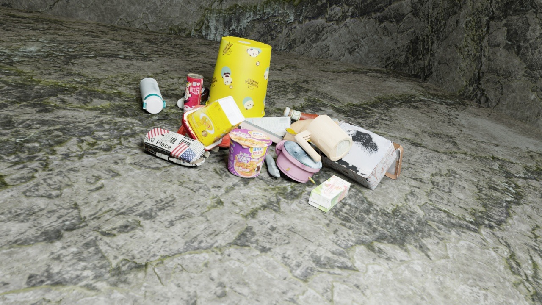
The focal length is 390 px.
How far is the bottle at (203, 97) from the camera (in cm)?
144.1
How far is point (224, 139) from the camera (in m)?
1.13
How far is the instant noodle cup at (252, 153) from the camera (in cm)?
98.9
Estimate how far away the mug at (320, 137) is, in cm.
104.7
